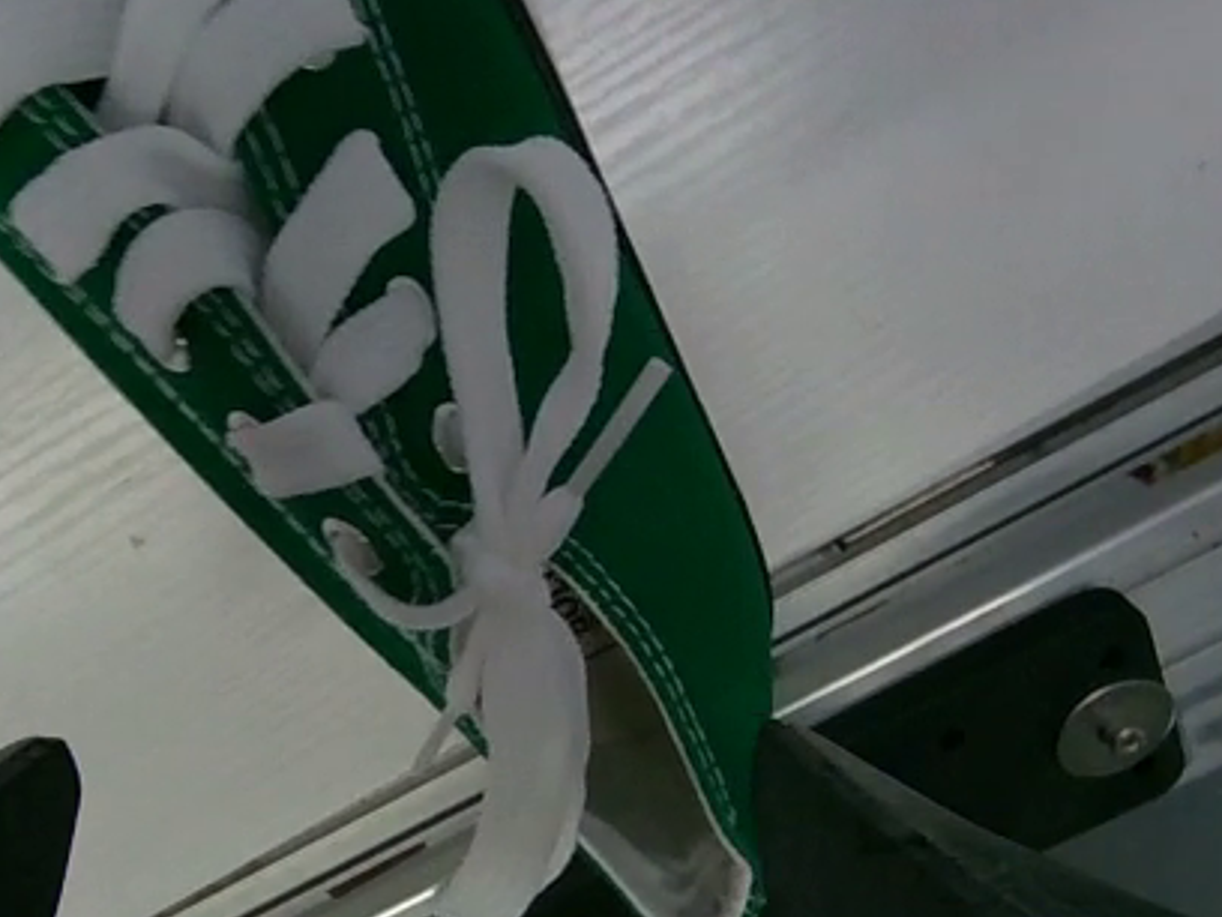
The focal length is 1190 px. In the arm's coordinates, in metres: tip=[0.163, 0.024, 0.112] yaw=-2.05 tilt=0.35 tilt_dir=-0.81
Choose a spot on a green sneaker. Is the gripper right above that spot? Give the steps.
Green sneaker: at (250, 118)
Spot straight below the gripper: (394, 643)
Error right in the image ≈ -0.013 m
Error up in the image ≈ 0.071 m
Image right, in the arm's axes = (cos(yaw), sin(yaw)) = (cos(-2.05), sin(-2.05)) = (-0.461, -0.887)
Image up, in the arm's axes = (-sin(yaw), cos(yaw)) = (0.887, -0.461)
Move = error right * image right + error up * image up = -0.013 * (-0.461, -0.887) + 0.071 * (0.887, -0.461) = (0.069, -0.021) m
Target = tip + move = (0.163, 0.024) + (0.069, -0.021) = (0.232, 0.003) m
Distance to move = sqrt(0.069^2 + (-0.021)^2) = 0.072 m
Lined up (within 0.02 m)? 0.072 >= 0.02, so no
